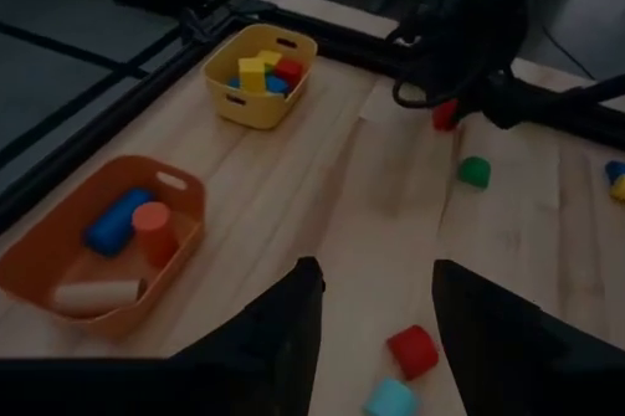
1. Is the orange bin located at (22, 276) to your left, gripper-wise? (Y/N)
Y
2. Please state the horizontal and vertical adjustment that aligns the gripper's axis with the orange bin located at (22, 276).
left by 26.0 cm and down by 9.6 cm
